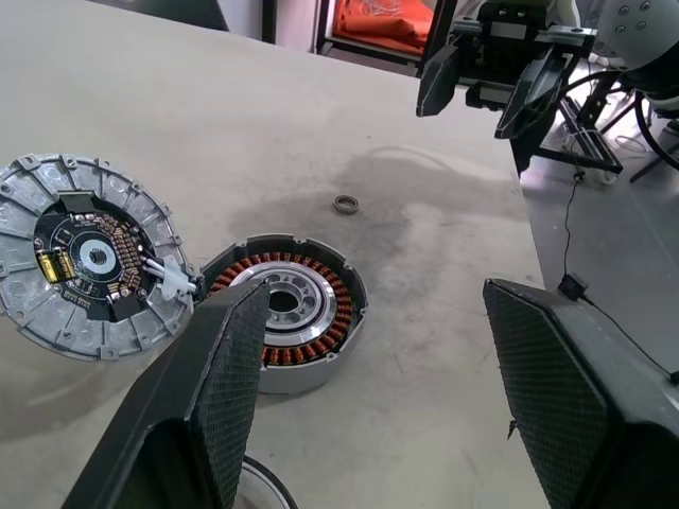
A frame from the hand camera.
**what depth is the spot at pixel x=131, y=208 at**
0.195 m

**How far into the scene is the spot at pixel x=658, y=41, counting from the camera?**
0.271 m

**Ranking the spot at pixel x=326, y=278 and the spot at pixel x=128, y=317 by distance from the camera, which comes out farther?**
the spot at pixel x=326, y=278

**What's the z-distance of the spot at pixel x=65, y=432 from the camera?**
0.179 m

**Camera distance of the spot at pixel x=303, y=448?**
0.189 m

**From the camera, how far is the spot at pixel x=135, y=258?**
0.191 m

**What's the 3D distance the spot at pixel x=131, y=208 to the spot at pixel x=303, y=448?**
0.138 m

